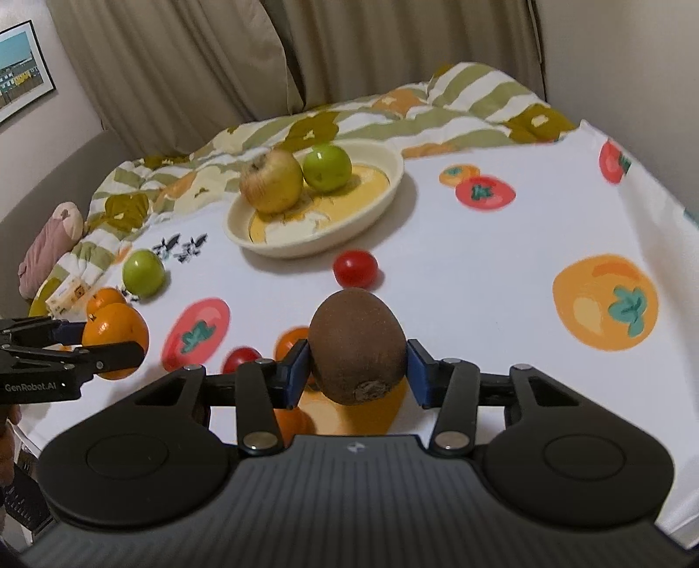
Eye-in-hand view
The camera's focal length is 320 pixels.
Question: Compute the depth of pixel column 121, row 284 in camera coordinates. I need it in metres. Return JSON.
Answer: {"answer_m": 0.383}

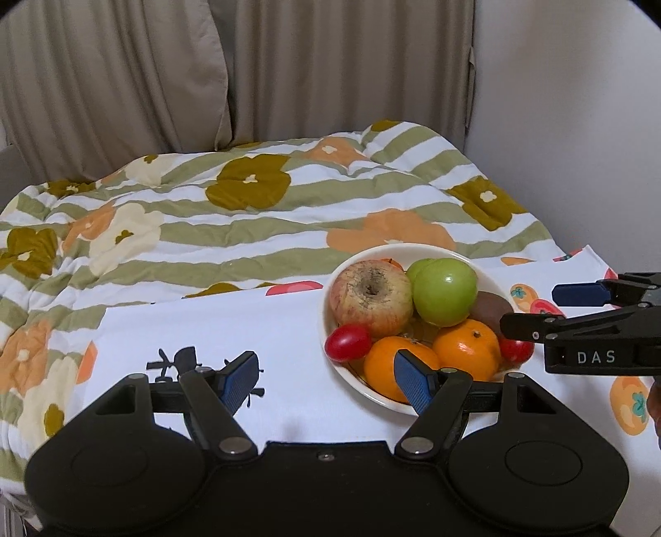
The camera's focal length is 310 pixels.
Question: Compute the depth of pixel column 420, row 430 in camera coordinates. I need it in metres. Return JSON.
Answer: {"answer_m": 0.068}

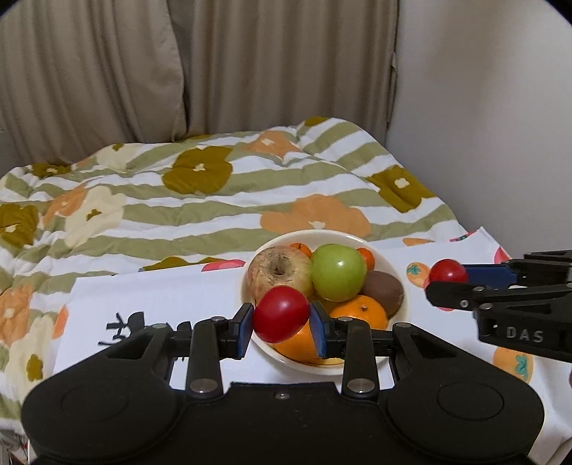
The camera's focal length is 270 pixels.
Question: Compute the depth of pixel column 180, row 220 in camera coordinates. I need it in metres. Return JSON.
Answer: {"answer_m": 0.726}

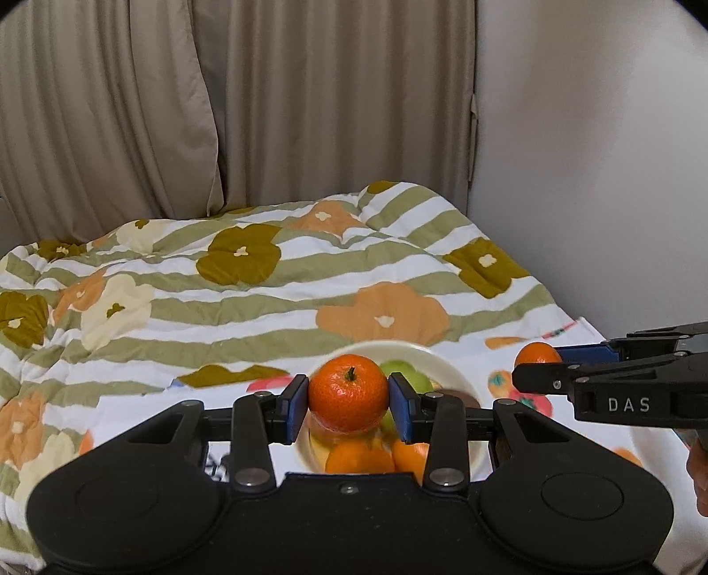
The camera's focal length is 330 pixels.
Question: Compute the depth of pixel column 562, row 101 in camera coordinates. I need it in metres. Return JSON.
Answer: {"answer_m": 0.706}

